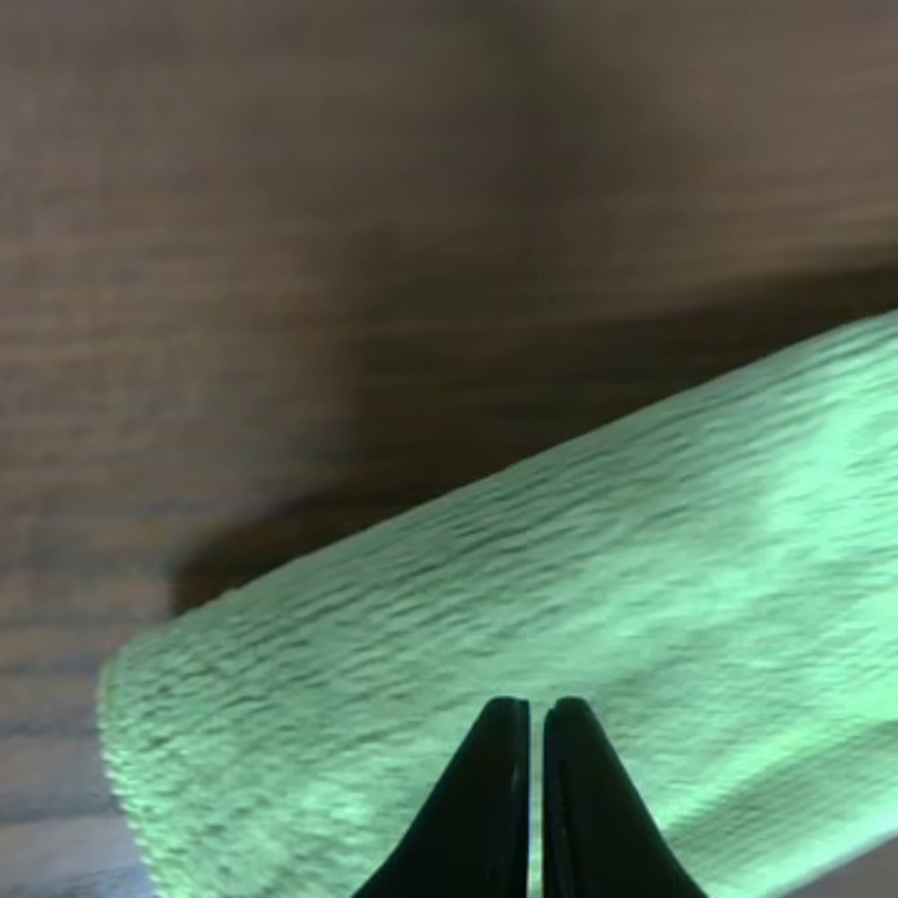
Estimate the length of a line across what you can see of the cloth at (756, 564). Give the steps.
Physical span ≈ 10.6 cm
Edge pixels: (684, 395), (876, 845)
Span in pixels = √((876 - 684)² + (845 - 395)²) = 489 px
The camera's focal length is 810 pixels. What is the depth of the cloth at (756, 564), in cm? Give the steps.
Depth = focal length · physical span / span in pixels = 810 · 10.6 / 489 = 17.6 cm
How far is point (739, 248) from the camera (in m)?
0.190
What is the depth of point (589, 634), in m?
0.153
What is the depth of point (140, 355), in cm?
16.9
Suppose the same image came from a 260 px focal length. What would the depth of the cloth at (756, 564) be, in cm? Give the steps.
Depth = focal length · physical span / span in pixels = 260 · 10.6 / 489 = 5.6 cm
